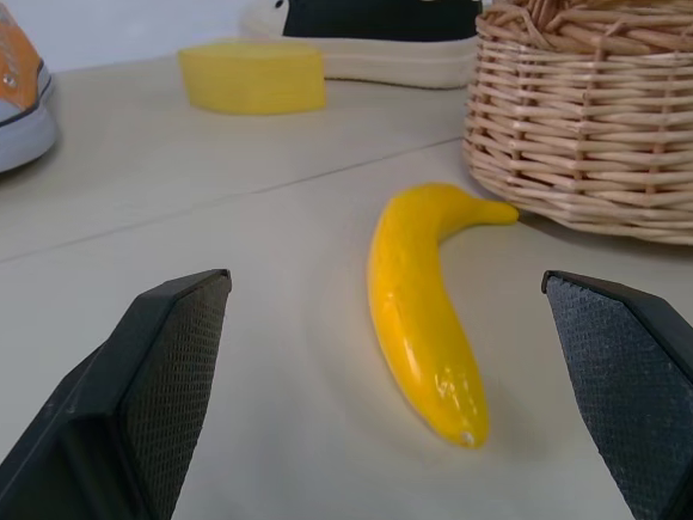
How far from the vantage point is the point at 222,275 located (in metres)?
0.102

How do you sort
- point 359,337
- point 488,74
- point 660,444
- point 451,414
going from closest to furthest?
point 660,444 < point 451,414 < point 359,337 < point 488,74

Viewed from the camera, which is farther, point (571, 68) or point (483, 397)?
point (571, 68)

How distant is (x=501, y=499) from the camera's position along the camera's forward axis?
14.1 centimetres

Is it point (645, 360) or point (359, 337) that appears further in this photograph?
point (359, 337)

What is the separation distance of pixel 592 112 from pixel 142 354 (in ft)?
0.704

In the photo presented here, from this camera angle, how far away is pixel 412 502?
0.141 metres

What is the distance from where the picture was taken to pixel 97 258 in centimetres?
25.0

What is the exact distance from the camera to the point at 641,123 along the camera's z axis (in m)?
0.202

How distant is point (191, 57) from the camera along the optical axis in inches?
16.36

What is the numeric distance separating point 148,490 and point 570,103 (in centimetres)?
22.4

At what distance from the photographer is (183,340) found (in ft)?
0.253

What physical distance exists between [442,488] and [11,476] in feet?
0.402

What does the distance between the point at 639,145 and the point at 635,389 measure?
6.93 inches

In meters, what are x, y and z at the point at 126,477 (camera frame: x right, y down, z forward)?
(-0.029, 0.029, 0.062)

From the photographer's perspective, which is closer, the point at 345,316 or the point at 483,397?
the point at 483,397

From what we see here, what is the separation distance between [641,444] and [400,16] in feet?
1.404

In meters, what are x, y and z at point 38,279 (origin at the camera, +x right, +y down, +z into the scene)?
(-0.157, 0.010, 0.238)

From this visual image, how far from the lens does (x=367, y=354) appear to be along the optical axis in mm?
191

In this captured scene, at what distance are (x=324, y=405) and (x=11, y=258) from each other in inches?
7.89

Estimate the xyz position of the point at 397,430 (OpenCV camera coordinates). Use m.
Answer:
(0.017, 0.059, 0.162)

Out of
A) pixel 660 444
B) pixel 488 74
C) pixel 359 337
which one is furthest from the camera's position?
pixel 488 74

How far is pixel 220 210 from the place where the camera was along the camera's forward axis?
11.19 inches
